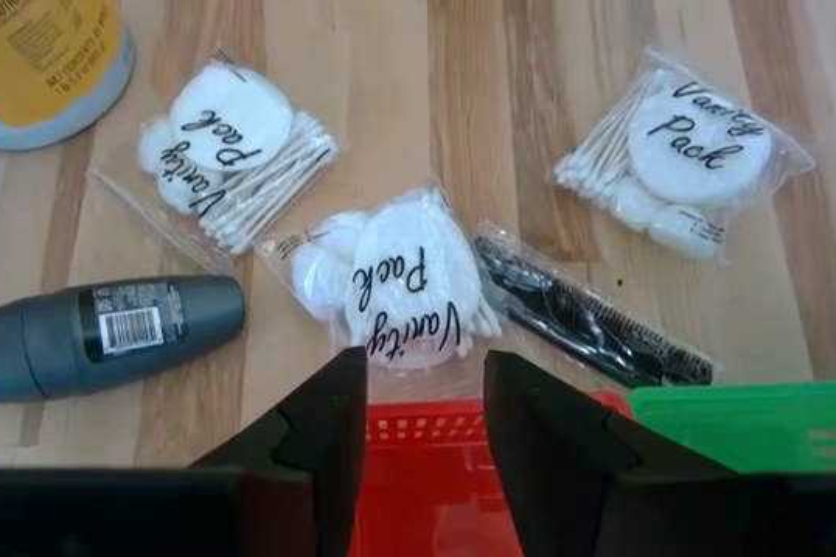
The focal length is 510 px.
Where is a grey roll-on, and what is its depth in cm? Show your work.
Position in the image: (90, 332)
Endpoints: (83, 286), (104, 390)
Size in pixels = sqrt((104 - 83)^2 + (390 - 286)^2) = 106 px
Physical size: about 4.4 cm
Depth = focal length * physical size / size in pixels = 510 * 4.4 / 106 = 21.2 cm
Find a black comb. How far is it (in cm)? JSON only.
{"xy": [589, 316], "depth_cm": 23.8}
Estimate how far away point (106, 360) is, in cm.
20.3
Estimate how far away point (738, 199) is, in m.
0.257
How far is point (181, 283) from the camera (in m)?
0.222
